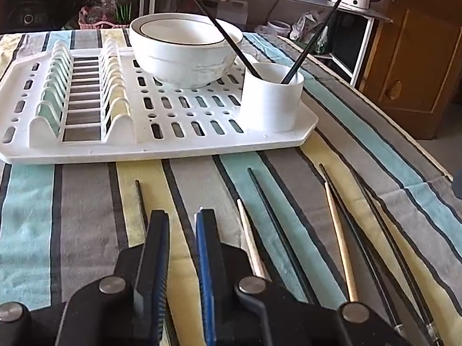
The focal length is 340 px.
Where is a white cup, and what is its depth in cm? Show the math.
Location: (270, 105)
Edge pixels: (242, 93), (300, 103)
Size in the image = sqrt((300 - 242)^2 + (103 - 93)^2) = 59 px
True size: about 6.7 cm
Distance = focal length * true size / size in the image = 340 * 6.7 / 59 = 38.6 cm
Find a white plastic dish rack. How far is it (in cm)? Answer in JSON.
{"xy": [124, 124], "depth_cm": 32.0}
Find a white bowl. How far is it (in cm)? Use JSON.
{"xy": [176, 48], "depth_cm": 38.6}
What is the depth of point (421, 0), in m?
1.333
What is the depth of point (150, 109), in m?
0.399
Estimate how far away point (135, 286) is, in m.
0.082
